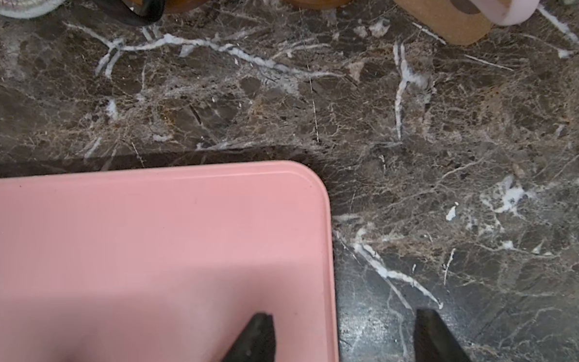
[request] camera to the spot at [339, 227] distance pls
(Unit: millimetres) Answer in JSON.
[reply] {"answer_mm": 258}
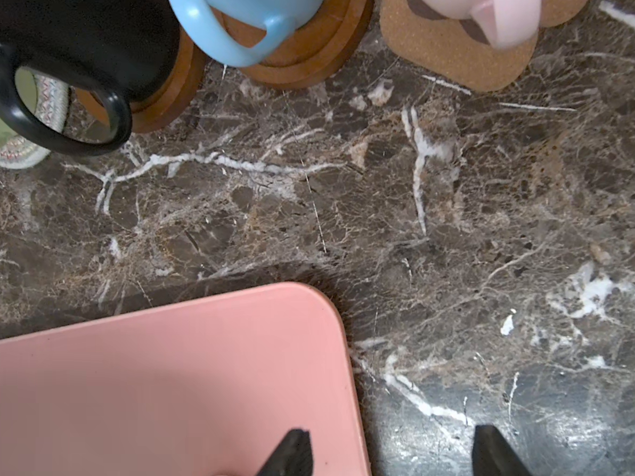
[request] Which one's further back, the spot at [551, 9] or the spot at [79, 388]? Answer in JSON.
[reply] {"answer": "spot at [79, 388]"}
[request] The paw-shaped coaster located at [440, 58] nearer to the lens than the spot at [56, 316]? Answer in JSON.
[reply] {"answer": true}
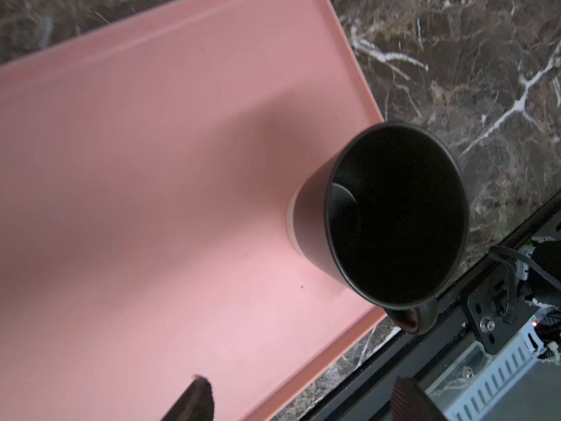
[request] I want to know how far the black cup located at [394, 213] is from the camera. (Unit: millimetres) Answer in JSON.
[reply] {"answer_mm": 205}
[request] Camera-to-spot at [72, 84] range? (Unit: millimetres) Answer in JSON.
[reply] {"answer_mm": 204}
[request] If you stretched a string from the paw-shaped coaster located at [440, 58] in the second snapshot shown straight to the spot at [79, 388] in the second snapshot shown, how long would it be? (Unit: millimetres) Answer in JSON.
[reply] {"answer_mm": 342}
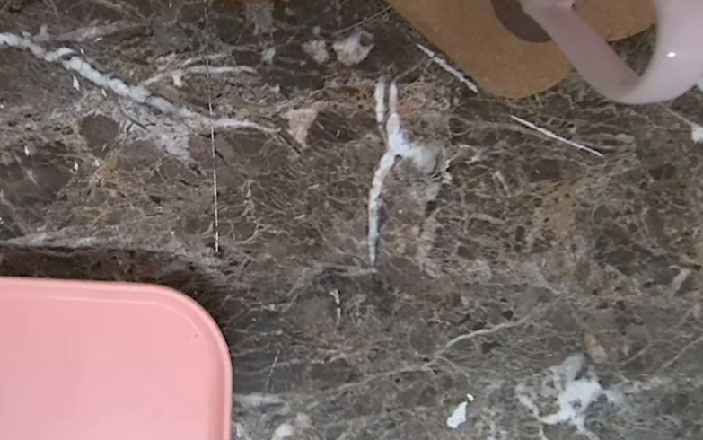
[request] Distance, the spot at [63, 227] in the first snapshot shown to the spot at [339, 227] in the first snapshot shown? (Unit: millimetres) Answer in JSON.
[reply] {"answer_mm": 219}
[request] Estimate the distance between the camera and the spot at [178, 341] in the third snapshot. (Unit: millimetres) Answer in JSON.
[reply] {"answer_mm": 210}
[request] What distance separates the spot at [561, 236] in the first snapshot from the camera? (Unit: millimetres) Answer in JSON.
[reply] {"answer_mm": 224}
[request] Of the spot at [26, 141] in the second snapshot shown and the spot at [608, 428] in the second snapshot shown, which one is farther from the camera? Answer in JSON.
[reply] {"answer": "spot at [26, 141] in the second snapshot shown"}
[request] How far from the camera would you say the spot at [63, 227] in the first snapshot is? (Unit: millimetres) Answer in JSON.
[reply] {"answer_mm": 300}
